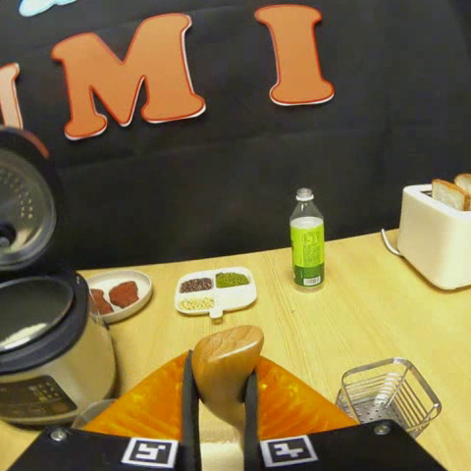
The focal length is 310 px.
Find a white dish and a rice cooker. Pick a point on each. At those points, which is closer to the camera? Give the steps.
White dish: at (232, 297), depth: about 56.8 cm
Rice cooker: at (22, 348), depth: about 26.1 cm
Comparison: 26.1 < 56.8
Closer to the camera: rice cooker
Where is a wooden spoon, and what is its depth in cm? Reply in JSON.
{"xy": [227, 351], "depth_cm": 10.6}
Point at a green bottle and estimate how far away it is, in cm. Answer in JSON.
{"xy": [305, 219], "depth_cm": 52.6}
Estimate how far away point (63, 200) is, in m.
0.40
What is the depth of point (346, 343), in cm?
38.8
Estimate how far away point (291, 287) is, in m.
0.58
